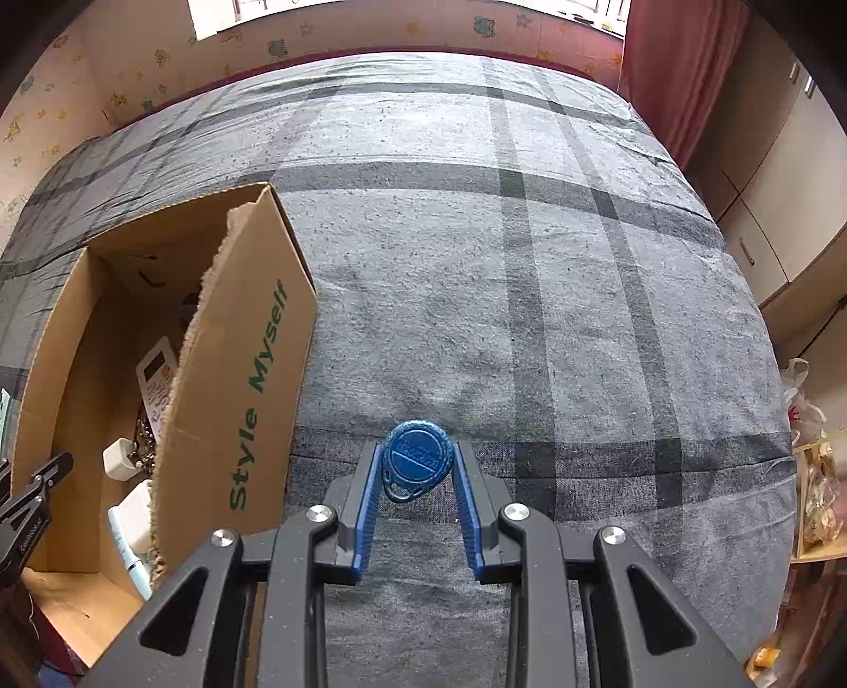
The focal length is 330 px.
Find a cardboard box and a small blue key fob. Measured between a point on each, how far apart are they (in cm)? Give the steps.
Cardboard box: at (204, 490), depth ≈ 10.8 cm
Small blue key fob: at (416, 457), depth ≈ 11.7 cm
Gap across the image ≈ 9.0 cm
Depth gap = 11.7 - 10.8 = 0.9 cm
Total distance = √(gap across the image² + depth gap²) = √(9.0² + 0.9²) = 9.0 cm
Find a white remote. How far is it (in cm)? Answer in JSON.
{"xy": [157, 369], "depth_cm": 21.0}
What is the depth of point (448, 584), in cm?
17.0
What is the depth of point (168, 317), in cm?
24.4
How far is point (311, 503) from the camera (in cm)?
18.9
